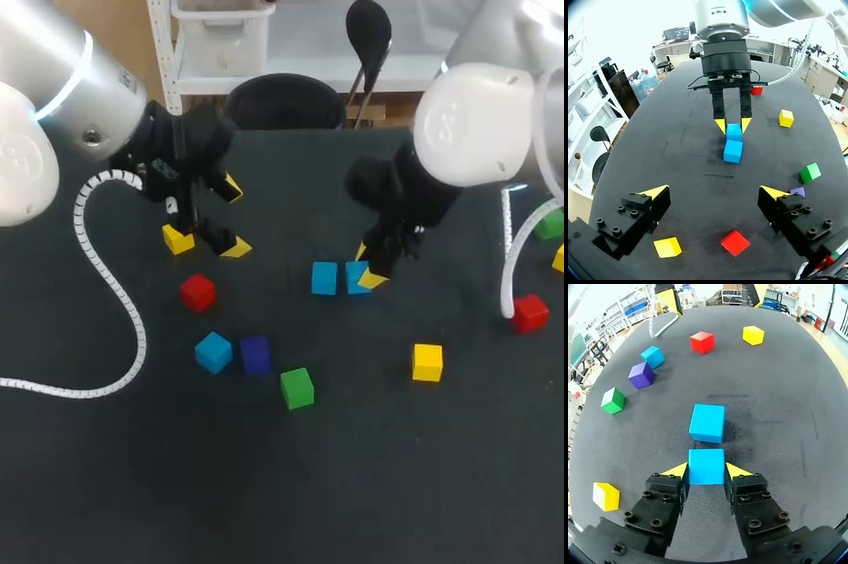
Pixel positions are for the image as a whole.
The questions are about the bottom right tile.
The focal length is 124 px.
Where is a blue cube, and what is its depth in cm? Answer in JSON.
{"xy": [706, 464], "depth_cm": 9.4}
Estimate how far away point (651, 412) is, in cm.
15.7
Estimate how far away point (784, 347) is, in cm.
19.5
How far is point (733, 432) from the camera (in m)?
0.135
